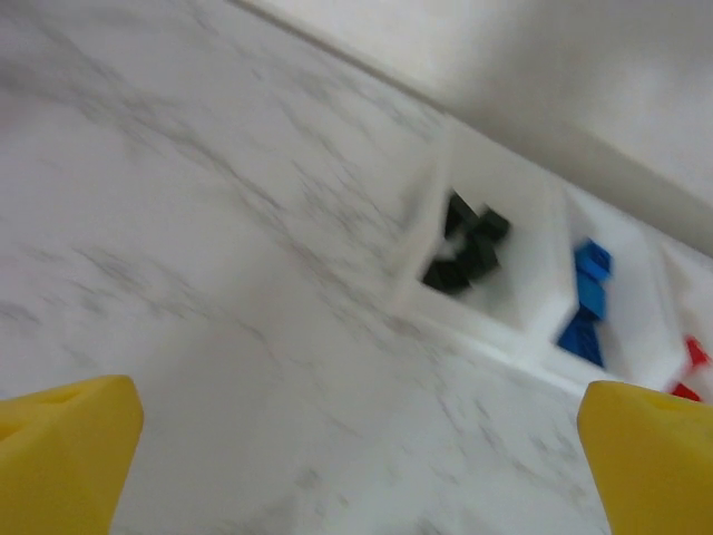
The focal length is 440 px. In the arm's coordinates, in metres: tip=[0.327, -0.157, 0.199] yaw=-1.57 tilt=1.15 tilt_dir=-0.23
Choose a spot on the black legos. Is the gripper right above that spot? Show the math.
Black legos: pixel (468, 251)
Going straight down, the gripper lands at: (205, 485)
Error right in the image ≈ 0.185 m
Error up in the image ≈ 0.198 m
Image right, in the arm's axes = (cos(yaw), sin(yaw)) = (cos(-1.57), sin(-1.57)) = (0.001, -1.000)
Image up, in the arm's axes = (-sin(yaw), cos(yaw)) = (1.000, 0.001)
Move = error right × image right + error up × image up = 0.185 × (0.001, -1.000) + 0.198 × (1.000, 0.001) = (0.198, -0.185) m
Target = tip + move = (0.327, -0.157) + (0.198, -0.185) = (0.525, -0.342) m
Distance to move = √(0.198² + (-0.185)²) = 0.271 m
Lined up (within 0.02 m)? 0.271 ≥ 0.02, so no
